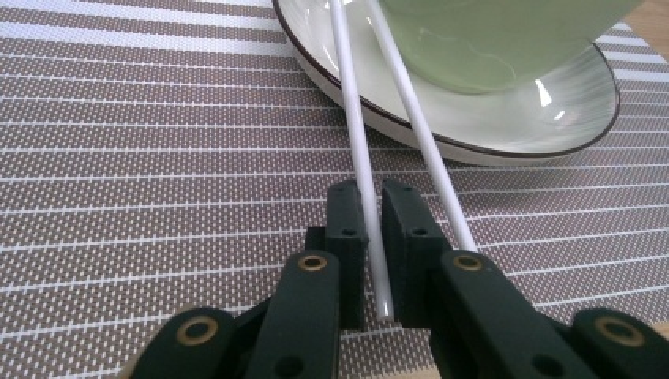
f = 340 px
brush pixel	Not in view
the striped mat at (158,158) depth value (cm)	13
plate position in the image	(505,135)
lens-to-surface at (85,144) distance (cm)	13
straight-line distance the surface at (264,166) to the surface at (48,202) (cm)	7
